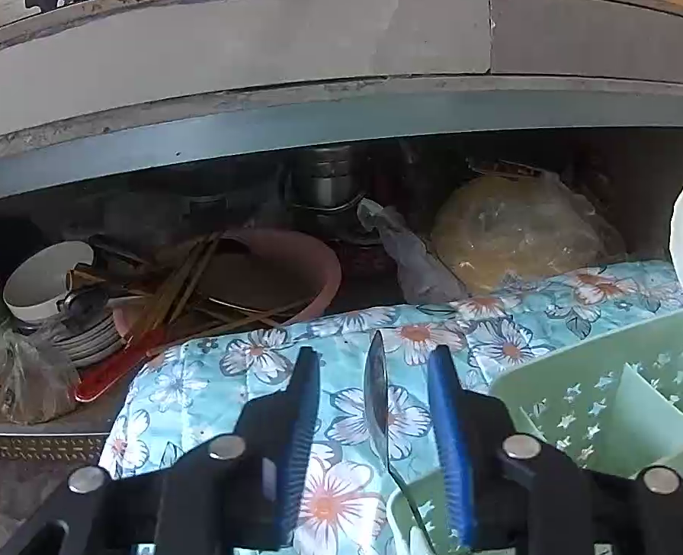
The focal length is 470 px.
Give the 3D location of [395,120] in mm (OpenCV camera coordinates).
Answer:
(35, -104, 297)

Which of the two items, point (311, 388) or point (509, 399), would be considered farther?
point (509, 399)

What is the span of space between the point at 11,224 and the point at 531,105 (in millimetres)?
930

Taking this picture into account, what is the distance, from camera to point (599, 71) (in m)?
0.260

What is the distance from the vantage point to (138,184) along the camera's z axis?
66.2 cm

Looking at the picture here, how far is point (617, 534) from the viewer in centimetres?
6.3

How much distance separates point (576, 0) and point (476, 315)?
26.3cm

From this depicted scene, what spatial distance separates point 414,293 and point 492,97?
0.336 metres

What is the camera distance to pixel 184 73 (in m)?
0.228

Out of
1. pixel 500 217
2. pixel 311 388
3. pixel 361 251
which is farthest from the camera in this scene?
pixel 361 251

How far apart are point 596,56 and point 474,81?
0.096 m

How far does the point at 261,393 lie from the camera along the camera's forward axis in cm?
33.4

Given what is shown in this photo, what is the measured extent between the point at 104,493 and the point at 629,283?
0.479 metres

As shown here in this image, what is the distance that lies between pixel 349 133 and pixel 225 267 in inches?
12.35

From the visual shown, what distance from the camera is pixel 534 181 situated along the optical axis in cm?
51.9

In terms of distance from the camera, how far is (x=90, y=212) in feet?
2.151

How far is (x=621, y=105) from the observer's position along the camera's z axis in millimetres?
304

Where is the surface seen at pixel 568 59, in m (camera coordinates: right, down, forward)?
(0.146, -0.140, 0.254)

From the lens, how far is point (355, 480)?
0.261 m

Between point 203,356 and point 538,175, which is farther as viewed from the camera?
point 538,175

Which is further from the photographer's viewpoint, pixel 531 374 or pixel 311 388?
pixel 531 374

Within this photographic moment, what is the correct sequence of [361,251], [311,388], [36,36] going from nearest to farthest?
[311,388]
[36,36]
[361,251]

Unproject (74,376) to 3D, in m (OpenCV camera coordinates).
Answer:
(-0.330, 0.126, 0.502)
